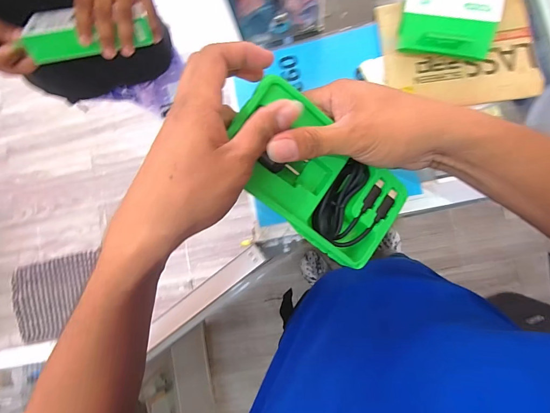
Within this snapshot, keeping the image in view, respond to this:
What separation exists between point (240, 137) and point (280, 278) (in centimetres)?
116.5

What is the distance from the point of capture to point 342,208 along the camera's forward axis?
0.264 metres

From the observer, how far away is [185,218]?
0.194m

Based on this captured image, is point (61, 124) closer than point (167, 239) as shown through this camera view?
No

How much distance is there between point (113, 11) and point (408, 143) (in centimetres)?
43.5

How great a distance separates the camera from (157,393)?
3.305ft

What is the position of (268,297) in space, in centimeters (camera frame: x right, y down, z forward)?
(-2.8, 39.2, 133.1)

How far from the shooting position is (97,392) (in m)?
0.228

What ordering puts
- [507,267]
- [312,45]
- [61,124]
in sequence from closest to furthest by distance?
[312,45], [507,267], [61,124]

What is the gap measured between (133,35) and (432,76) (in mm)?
407

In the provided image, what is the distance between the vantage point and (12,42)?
0.448 meters

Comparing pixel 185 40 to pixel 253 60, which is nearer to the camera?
pixel 253 60

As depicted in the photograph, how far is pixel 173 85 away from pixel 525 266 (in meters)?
1.453

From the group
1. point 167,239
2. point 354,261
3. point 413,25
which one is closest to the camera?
point 167,239

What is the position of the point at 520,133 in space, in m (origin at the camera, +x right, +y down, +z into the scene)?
(0.175, -0.052, 0.220)

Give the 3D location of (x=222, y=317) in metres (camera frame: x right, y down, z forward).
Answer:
(-0.241, 0.507, 1.404)

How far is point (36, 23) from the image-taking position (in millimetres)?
444

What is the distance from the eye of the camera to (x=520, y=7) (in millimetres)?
341

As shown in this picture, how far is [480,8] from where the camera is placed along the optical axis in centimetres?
30.8

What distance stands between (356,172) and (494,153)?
0.099 m

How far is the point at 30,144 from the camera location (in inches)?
61.25

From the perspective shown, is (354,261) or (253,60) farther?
(354,261)

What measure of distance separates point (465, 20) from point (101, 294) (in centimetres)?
40.2
